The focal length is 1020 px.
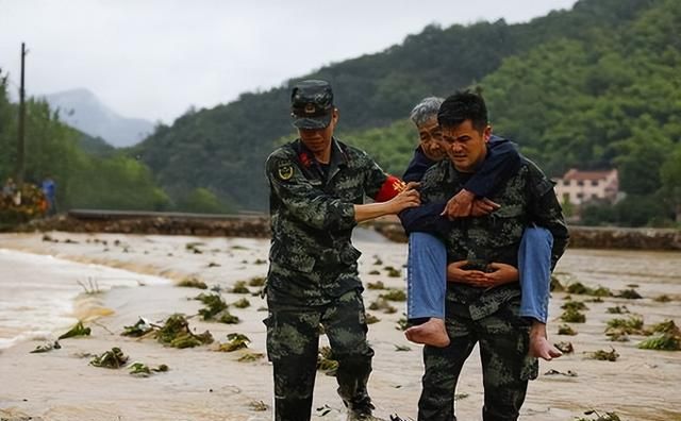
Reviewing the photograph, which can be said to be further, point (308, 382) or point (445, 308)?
point (308, 382)

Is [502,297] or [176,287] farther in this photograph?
[176,287]

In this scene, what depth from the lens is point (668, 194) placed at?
2557 inches

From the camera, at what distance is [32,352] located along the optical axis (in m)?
9.05

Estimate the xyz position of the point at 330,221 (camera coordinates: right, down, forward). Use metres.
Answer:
(-0.05, 0.05, 4.78)

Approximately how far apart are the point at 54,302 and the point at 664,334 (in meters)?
8.96

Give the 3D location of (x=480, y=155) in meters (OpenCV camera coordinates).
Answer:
(0.57, -0.22, 4.20)

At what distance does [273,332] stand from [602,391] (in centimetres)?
298

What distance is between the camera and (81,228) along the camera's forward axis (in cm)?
4094

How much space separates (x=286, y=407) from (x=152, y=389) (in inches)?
88.1

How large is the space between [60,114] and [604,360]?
223 ft

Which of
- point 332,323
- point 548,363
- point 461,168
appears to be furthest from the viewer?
point 548,363

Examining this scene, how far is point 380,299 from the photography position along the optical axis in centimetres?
1414

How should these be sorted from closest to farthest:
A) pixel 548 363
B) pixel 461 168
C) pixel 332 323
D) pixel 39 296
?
pixel 461 168, pixel 332 323, pixel 548 363, pixel 39 296

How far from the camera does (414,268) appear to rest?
164 inches

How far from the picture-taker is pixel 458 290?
426 cm

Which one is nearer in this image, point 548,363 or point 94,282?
point 548,363

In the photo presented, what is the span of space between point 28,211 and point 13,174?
834 inches

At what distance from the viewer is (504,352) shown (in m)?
4.24

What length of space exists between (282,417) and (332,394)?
5.04 ft

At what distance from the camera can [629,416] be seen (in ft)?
20.3

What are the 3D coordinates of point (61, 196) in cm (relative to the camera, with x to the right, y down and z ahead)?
(-1833, -94, 6719)

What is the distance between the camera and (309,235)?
4988mm
